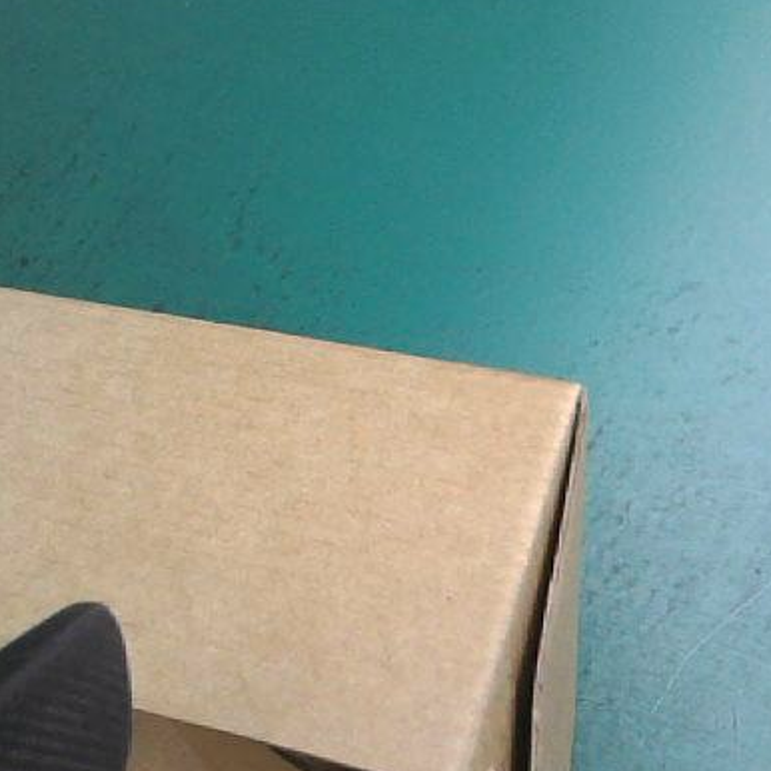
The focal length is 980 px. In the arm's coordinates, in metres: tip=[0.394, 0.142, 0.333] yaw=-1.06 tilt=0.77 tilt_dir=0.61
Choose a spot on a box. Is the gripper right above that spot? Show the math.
Box: at (234, 498)
Spot straight below the gripper: (500, 708)
Error right in the picture ≈ -0.051 m
Error up in the picture ≈ 0.039 m
Picture right, in the arm's axes = (cos(yaw), sin(yaw)) = (cos(-1.06), sin(-1.06)) = (0.489, -0.872)
Picture up, in the arm's axes = (-sin(yaw), cos(yaw)) = (0.872, 0.489)
Move = error right × picture right + error up × picture up = -0.051 × (0.489, -0.872) + 0.039 × (0.872, 0.489) = (0.009, 0.064) m
New position = tip + move = (0.394, 0.142) + (0.009, 0.064) = (0.403, 0.206) m
Distance to move = √(0.009² + 0.064²) = 0.065 m
Lined up (within 0.02 m)? 0.065 ≥ 0.02, so no
